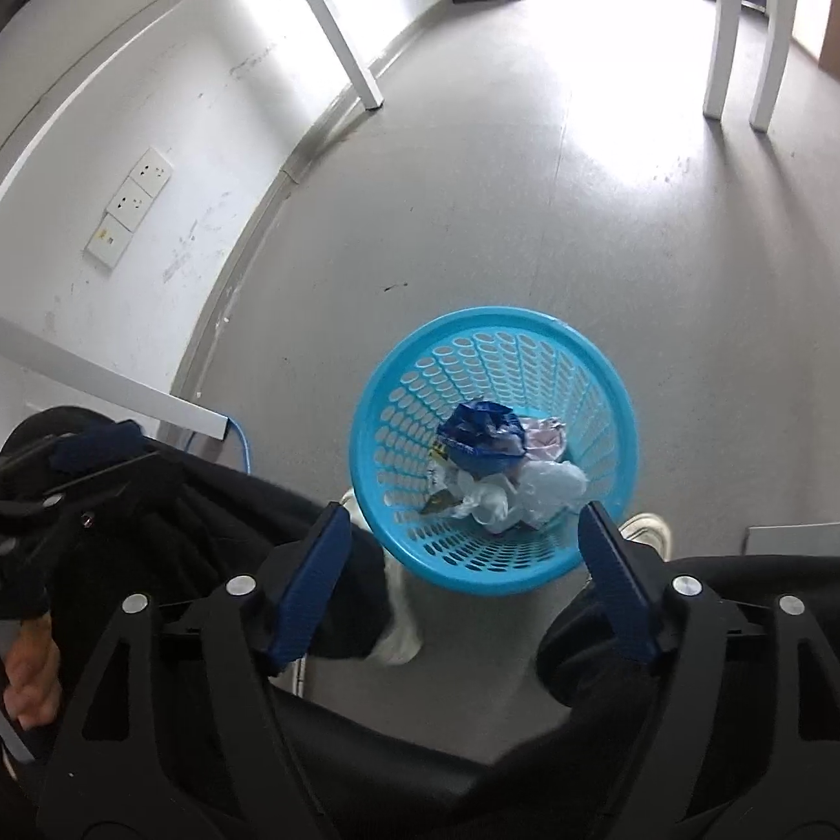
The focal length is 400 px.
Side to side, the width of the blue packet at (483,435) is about 10 cm.
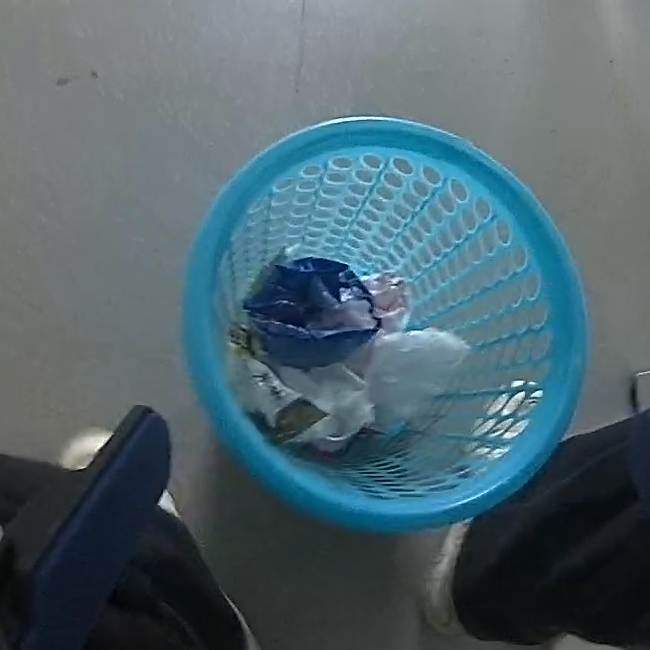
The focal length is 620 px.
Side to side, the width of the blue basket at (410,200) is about 26 cm.
